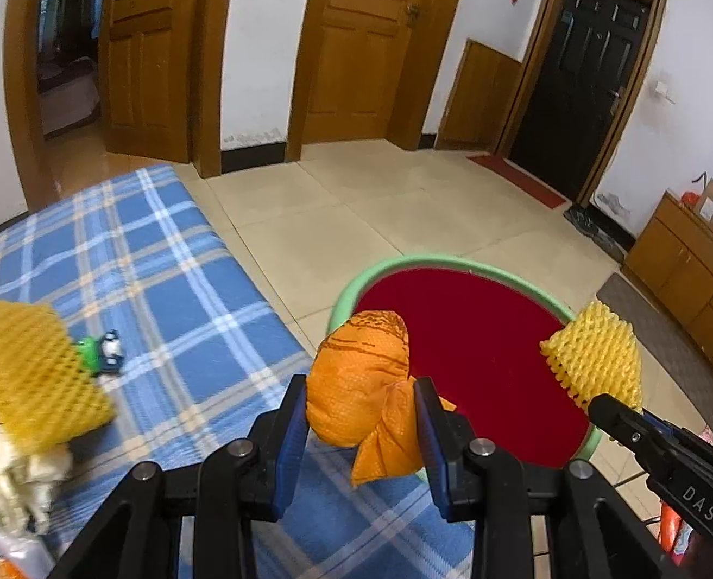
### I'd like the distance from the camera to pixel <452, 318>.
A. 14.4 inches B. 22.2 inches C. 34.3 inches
A

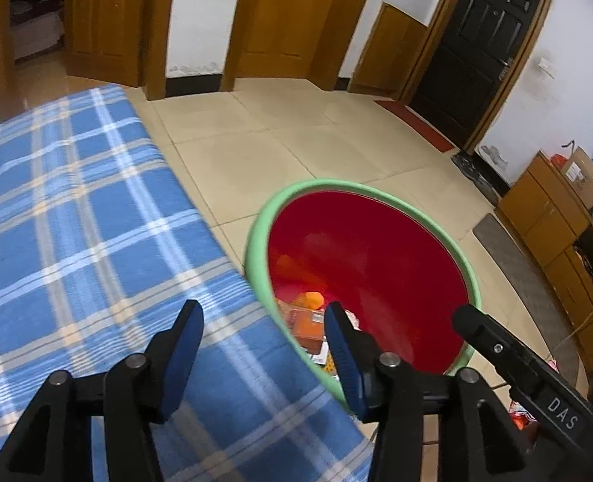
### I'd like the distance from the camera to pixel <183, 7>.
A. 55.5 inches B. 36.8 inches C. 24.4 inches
B

